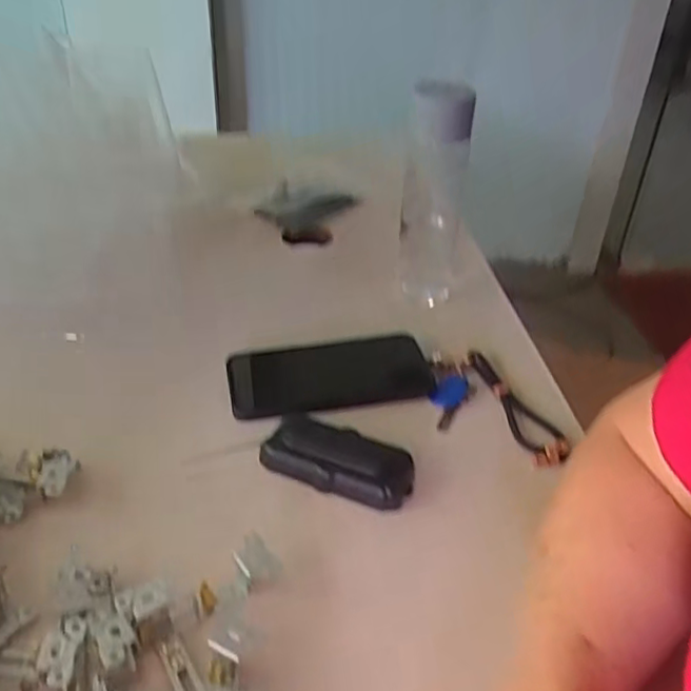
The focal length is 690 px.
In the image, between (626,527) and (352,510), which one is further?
(352,510)

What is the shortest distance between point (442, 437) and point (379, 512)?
0.090 meters

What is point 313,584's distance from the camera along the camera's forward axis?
0.433 metres

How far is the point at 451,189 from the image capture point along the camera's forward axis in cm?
63.0

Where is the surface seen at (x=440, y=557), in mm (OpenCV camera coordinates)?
(61, 135, 441)

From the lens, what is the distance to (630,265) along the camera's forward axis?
7.497 feet

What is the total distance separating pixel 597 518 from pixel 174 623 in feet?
0.827

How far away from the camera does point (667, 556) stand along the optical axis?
0.371m

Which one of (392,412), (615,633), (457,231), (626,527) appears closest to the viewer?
(615,633)

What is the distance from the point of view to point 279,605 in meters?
0.409

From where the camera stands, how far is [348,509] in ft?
1.548

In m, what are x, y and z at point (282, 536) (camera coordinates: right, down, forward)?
(-0.042, 0.128, 0.463)

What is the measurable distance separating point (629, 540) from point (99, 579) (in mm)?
297

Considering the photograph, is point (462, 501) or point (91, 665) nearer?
point (91, 665)

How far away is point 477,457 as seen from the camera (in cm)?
51.3

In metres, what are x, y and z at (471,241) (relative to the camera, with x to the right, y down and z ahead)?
(0.122, -0.101, 0.671)

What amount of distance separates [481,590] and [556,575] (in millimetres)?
54

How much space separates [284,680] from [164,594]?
3.17 inches

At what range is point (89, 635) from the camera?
366 mm

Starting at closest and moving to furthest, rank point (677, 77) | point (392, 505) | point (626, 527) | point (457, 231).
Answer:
point (626, 527) < point (392, 505) < point (457, 231) < point (677, 77)

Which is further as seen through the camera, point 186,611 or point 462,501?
point 462,501

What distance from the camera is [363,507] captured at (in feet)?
1.544

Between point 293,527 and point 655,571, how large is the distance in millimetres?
225
